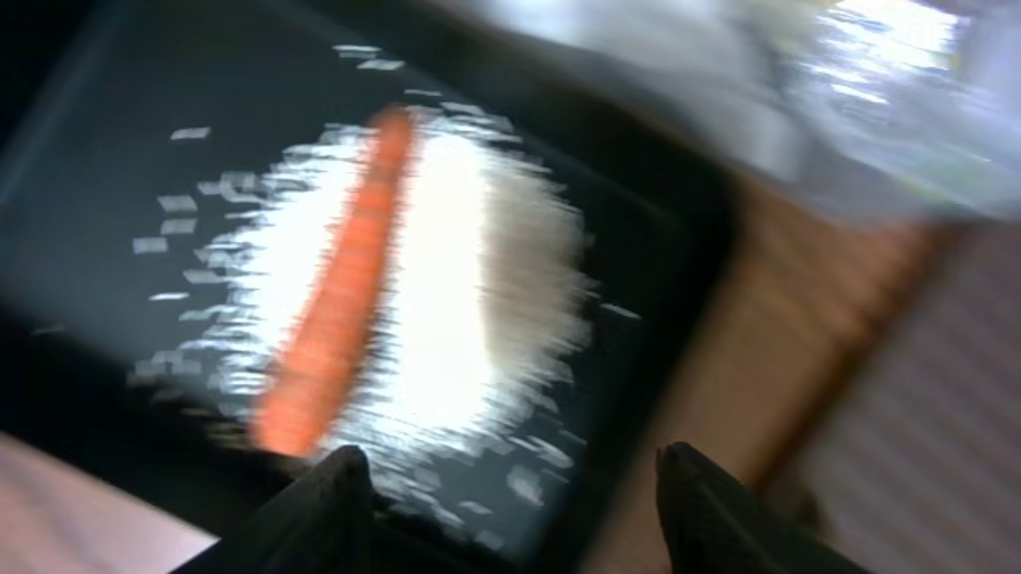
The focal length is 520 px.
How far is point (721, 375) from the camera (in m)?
0.221
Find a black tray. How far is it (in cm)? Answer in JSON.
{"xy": [96, 160], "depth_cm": 19.8}
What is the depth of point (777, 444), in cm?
22.2
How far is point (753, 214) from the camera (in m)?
0.225
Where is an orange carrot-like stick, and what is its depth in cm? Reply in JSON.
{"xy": [334, 303], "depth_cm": 18.1}
